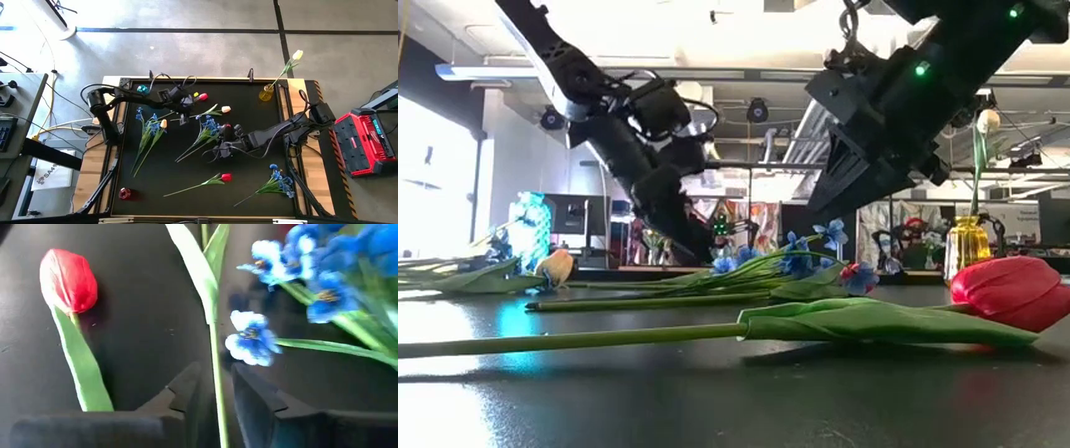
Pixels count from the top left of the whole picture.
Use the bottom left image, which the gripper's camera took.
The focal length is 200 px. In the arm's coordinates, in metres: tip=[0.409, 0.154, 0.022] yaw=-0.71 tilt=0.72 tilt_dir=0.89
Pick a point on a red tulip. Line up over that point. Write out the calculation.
Red tulip: at (69, 281)
Going straight down, the gripper lands at: (216, 381)
Gap right in the image: about -0.093 m
Gap up in the image: about 0.058 m
Image right, in the arm's axes = (cos(yaw), sin(yaw)) = (cos(-0.71), sin(-0.71)) = (0.758, -0.652)
Image up, in the arm's axes = (-sin(yaw), cos(yaw)) = (0.652, 0.758)
Move = gap right * image right + gap up * image up = -0.093 * (0.758, -0.652) + 0.058 * (0.652, 0.758) = (-0.033, 0.105) m
Goal = tip + move = (0.409, 0.154) + (-0.033, 0.105) = (0.376, 0.259) m
Length of the move = sqrt((-0.033)^2 + 0.105^2) = 0.110 m
Lined up to begin with (within 0.02 m)? 0.110 >= 0.02, so no
